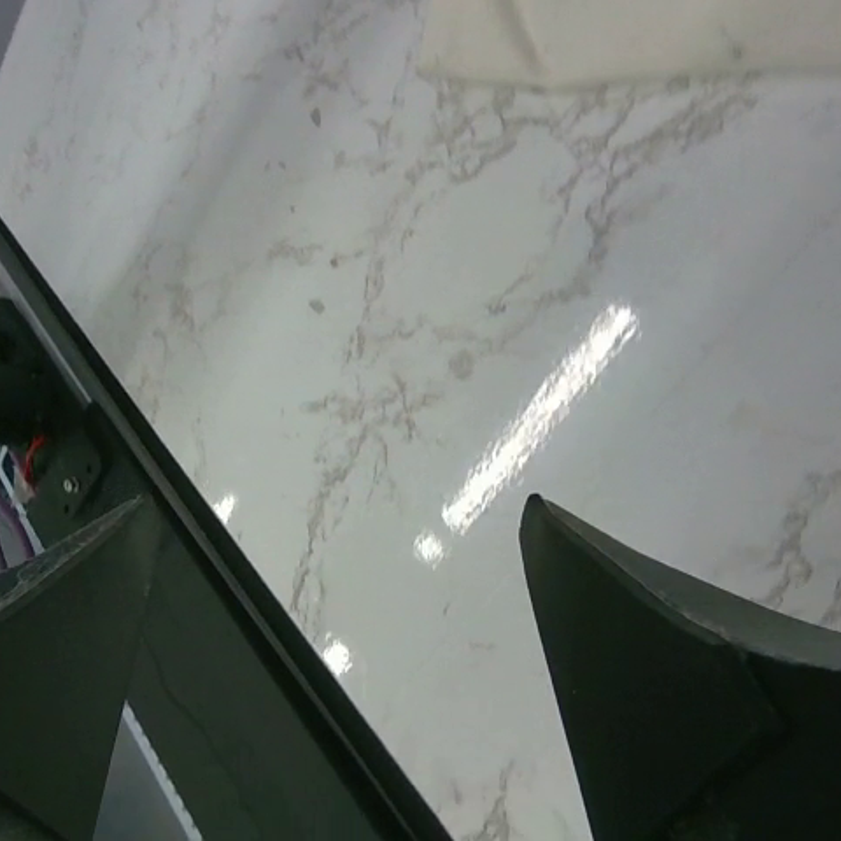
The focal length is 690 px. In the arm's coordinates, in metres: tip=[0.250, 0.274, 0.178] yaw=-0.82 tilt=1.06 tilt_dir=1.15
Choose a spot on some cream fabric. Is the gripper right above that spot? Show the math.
Cream fabric: pixel (517, 42)
Where the gripper would land: (572, 491)
Gap right in the image: about -0.016 m
Gap up in the image: about 0.200 m
Image right, in the arm's axes = (cos(yaw), sin(yaw)) = (cos(-0.82), sin(-0.82)) = (0.682, -0.731)
Image up, in the arm's axes = (-sin(yaw), cos(yaw)) = (0.731, 0.682)
Move = gap right * image right + gap up * image up = -0.016 * (0.682, -0.731) + 0.200 * (0.731, 0.682) = (0.135, 0.148) m
Target = tip + move = (0.250, 0.274) + (0.135, 0.148) = (0.385, 0.422) m
Length of the move = sqrt(0.135^2 + 0.148^2) = 0.200 m
Lined up (within 0.02 m)? 0.200 >= 0.02, so no
